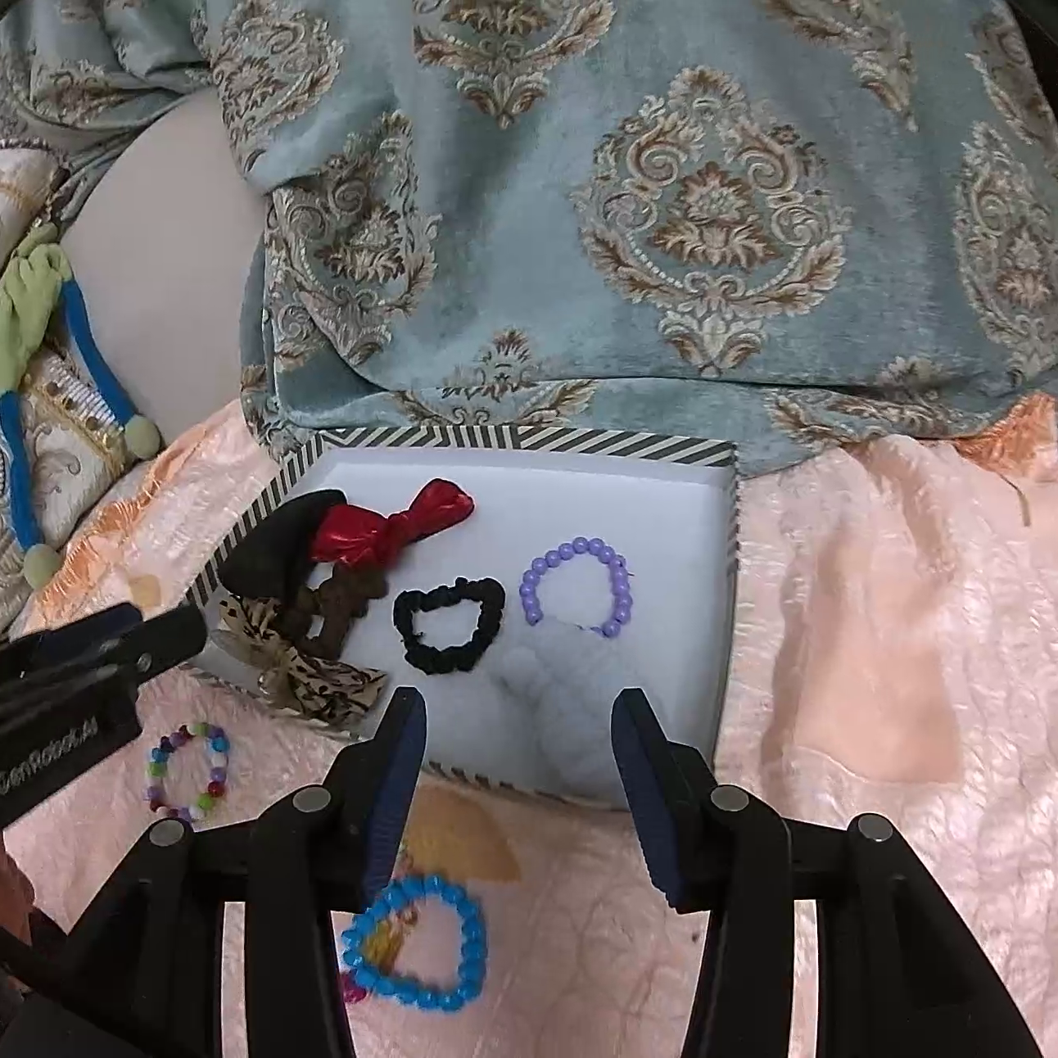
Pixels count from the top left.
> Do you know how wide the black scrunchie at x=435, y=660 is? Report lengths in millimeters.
57 mm
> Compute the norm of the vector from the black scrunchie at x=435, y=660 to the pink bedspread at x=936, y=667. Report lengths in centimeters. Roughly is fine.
27 cm
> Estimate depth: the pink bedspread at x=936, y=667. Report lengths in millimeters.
192 mm
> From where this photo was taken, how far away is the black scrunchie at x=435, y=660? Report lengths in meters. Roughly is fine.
0.25 m
